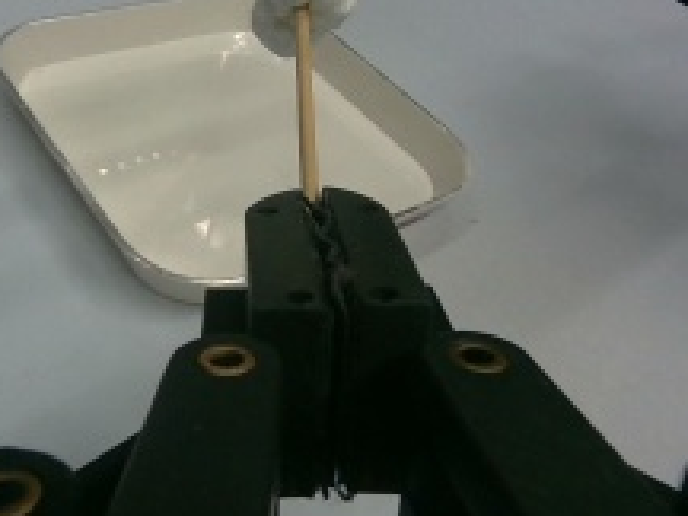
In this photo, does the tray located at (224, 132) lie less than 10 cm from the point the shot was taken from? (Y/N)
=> N.
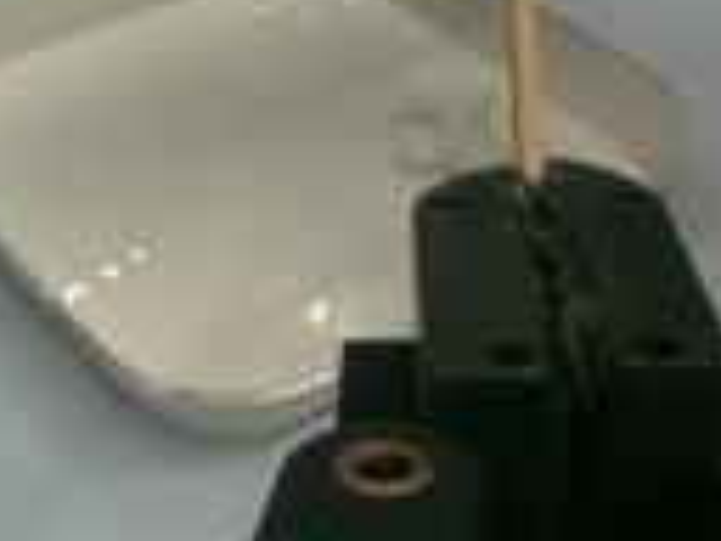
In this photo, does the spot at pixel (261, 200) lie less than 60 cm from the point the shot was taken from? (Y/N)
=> Y.
